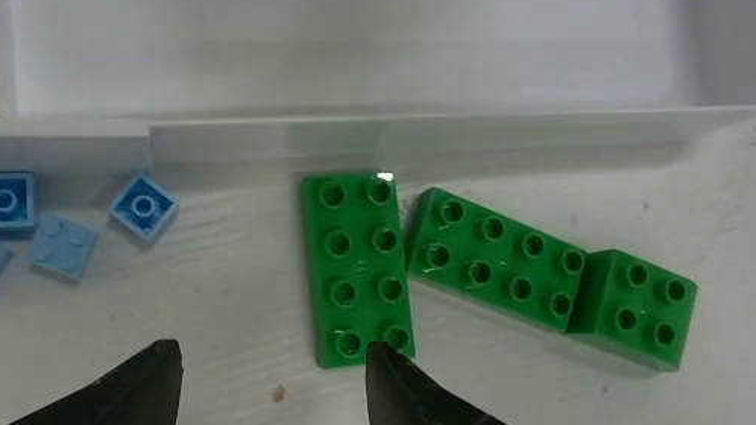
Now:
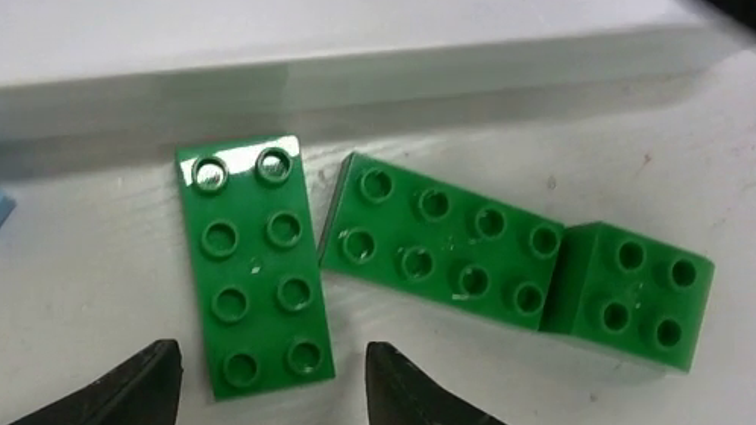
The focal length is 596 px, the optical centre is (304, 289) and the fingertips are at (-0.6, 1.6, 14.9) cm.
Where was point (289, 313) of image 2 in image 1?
[385, 304]
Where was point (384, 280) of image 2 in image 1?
[453, 284]
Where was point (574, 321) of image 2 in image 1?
[596, 322]
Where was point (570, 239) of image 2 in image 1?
[591, 261]
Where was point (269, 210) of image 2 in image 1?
[374, 225]
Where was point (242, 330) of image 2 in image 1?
[350, 314]
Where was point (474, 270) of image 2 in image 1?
[520, 281]
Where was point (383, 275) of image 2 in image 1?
[453, 280]
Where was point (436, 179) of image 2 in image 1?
[492, 211]
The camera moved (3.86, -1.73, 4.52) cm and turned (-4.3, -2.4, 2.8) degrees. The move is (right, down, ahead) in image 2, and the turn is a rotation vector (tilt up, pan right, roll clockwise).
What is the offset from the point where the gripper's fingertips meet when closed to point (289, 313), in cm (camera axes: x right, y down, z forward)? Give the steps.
Same point in image 1: (385, 304)
Lens distortion: small
With the camera's turn undone = (385, 304) rotated by (4.3, 2.4, -2.8) degrees = (410, 255)
Parallax in x = 410 - 289 = 121 px
Pixels from centre = 410 - 304 = 106 px
Depth = (focal length * move right - pixels from centre * move ahead) / parallax = (596 * 3.86 - 106 * 4.52) / 121 = (2300.56 - 479.12) / 121 = 1821.44 / 121 = 15.1 cm
Right of the camera = (x - centre x) * depth / focal length = (289 - 304) * 15.1 / 596 = -0.4 cm
Down from the camera = (y - centre y) * depth / focal length = (313 - 289) * 15.1 / 596 = 0.6 cm
From the fingertips = (right, down, depth) - fingertips = (-0.4, 0.6, 15.1) - (-0.6, 1.6, 14.9) = (0.2, -1.0, 0.2) cm
Is that point where the fingertips would close? maybe
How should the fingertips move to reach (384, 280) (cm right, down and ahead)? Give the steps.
Same point in image 1: (453, 284)
Lens distortion: small
With the camera's turn undone = (453, 284) rotated by (4.3, 2.4, -2.8) degrees = (479, 231)
Parallax in x = 479 - 384 = 95 px
Pixels from centre = 479 - 304 = 175 px
Depth = (focal length * move right - pixels from centre * move ahead) / parallax = (596 * 3.86 - 175 * 4.52) / 95 = (2300.56 - 791) / 95 = 1509.56 / 95 = 15.9 cm
Right of the camera = (x - centre x) * depth / focal length = (384 - 304) * 15.9 / 596 = 2.1 cm
Down from the camera = (y - centre y) * depth / focal length = (280 - 289) * 15.9 / 596 = -0.2 cm
From the fingertips = (right, down, depth) - fingertips = (2.1, -0.2, 15.9) - (-0.6, 1.6, 14.9) = (2.7, -1.8, 1.0) cm
Is that point where the fingertips would close? no
